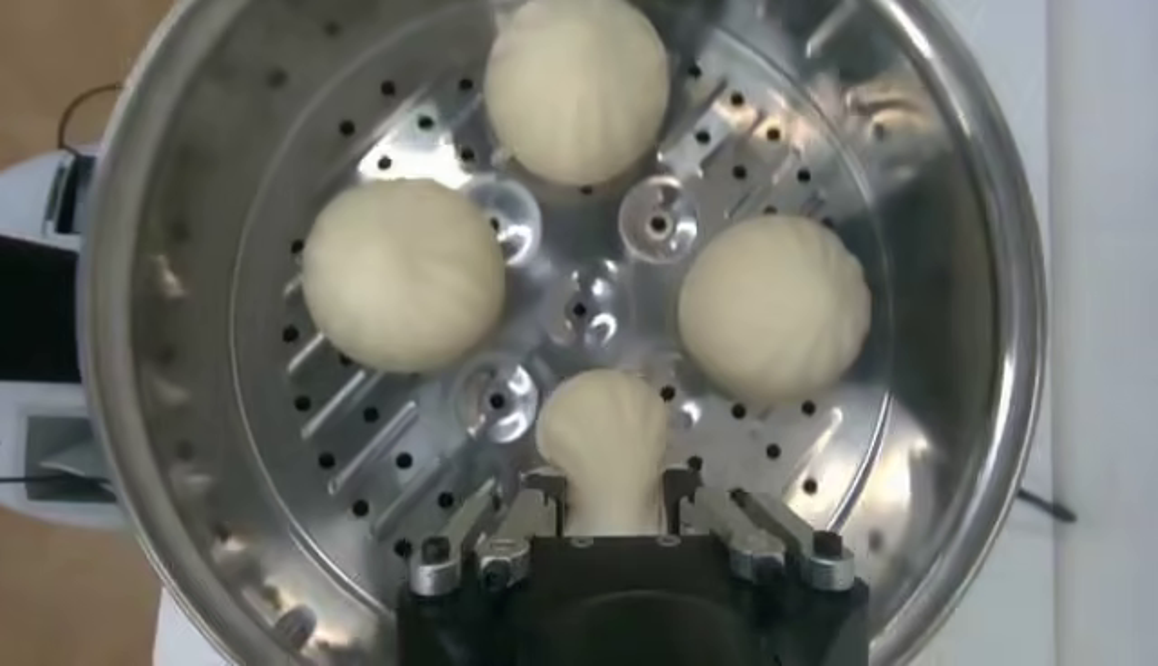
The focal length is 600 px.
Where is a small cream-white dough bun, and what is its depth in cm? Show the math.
Position in the image: (404, 272)
Opposite edges: (303, 275), (503, 275)
Span in the image = 503 - 303 = 200 px
Physical span ~ 6.8 cm
Depth = focal length * physical span / span in the image = 600 * 6.8 / 200 = 20.4 cm
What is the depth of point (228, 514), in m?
0.197
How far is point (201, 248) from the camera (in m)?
0.212
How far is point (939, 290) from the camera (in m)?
0.227
